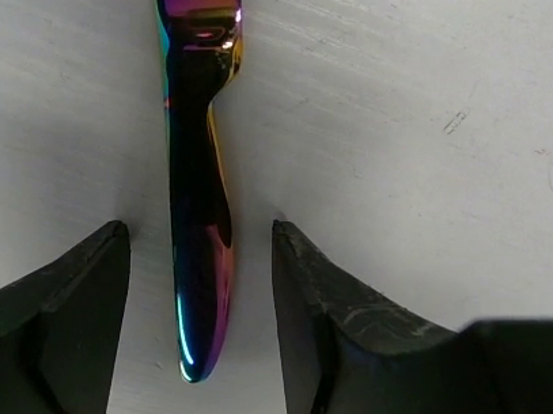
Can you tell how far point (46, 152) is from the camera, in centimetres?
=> 13.1 centimetres
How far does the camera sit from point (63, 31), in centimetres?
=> 11.6 centimetres
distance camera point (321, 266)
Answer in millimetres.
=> 109 millimetres
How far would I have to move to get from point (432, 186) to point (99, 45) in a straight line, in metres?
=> 0.093 metres
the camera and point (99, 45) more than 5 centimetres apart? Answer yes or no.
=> yes
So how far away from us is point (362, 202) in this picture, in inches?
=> 5.8 inches
